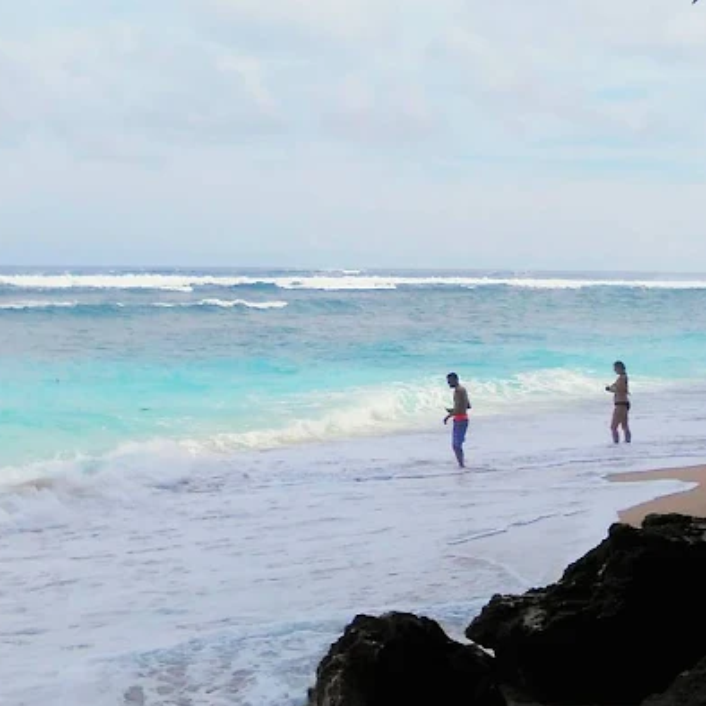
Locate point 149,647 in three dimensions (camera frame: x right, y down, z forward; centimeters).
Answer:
(-140, 203, 770)

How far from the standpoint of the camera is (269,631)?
7.98m

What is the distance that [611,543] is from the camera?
6530mm

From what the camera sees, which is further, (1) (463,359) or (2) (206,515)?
(1) (463,359)

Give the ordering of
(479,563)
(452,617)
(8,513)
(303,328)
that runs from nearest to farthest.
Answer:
(452,617)
(479,563)
(8,513)
(303,328)

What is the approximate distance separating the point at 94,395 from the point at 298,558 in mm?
14473

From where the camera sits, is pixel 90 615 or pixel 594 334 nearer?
pixel 90 615

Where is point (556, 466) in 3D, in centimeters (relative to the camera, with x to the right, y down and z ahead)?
(290, 162, 1568)

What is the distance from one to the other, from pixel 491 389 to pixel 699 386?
527 cm

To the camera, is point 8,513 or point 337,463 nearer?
point 8,513

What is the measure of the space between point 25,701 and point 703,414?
56.7 feet

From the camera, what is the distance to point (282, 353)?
32995mm

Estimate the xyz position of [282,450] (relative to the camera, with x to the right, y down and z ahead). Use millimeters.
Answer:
(-1126, 1551, 17639)

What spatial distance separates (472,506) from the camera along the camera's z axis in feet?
41.7

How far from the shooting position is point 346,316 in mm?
51587

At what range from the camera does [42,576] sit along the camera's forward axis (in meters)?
10.0

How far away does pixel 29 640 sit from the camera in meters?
8.01

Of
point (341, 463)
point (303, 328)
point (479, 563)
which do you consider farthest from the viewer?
point (303, 328)

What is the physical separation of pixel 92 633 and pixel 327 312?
150 feet

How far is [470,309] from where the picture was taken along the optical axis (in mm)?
59809

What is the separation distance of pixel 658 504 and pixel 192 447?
26.9ft

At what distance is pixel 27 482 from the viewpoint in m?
14.5

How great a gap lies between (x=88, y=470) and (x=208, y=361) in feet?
50.6
